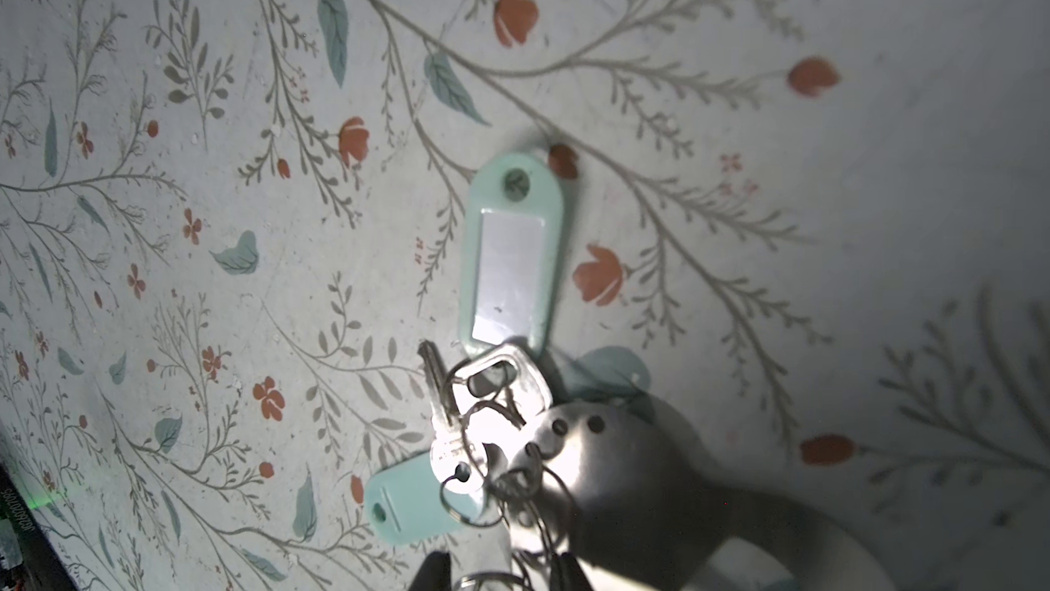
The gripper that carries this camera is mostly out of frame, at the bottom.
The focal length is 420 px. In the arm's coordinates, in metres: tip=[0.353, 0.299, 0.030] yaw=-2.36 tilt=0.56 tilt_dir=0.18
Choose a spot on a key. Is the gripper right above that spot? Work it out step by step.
Key: pixel (453, 449)
Going straight down, the gripper lands at: (525, 534)
Offset right in the image: about -0.021 m
Offset up in the image: about 0.017 m
Image right, in the arm's axes = (cos(yaw), sin(yaw)) = (cos(-2.36), sin(-2.36)) = (-0.710, -0.704)
Image up, in the arm's axes = (-sin(yaw), cos(yaw)) = (0.704, -0.710)
Move = offset right * image right + offset up * image up = -0.021 * (-0.710, -0.704) + 0.017 * (0.704, -0.710) = (0.027, 0.003) m
Goal = tip + move = (0.353, 0.299) + (0.027, 0.003) = (0.380, 0.302) m
Length of the move = sqrt(0.027^2 + 0.003^2) = 0.027 m
Lined up (within 0.02 m)? 0.027 >= 0.02, so no
